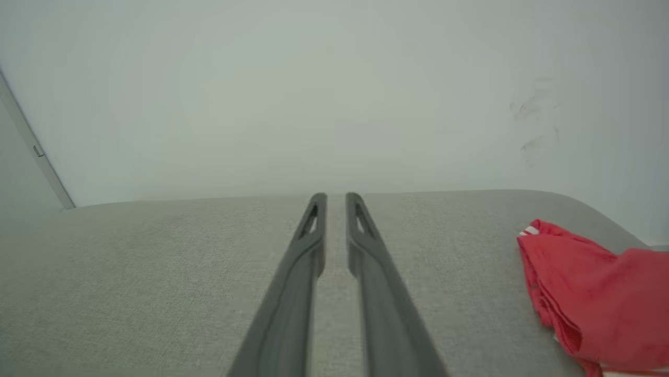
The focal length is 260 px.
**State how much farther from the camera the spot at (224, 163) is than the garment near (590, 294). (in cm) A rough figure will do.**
51 cm

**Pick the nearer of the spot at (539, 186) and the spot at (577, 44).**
the spot at (577, 44)

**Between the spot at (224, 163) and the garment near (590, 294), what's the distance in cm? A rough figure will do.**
74 cm

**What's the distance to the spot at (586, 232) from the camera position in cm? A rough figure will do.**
32 cm

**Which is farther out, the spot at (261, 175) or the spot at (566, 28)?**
the spot at (261, 175)

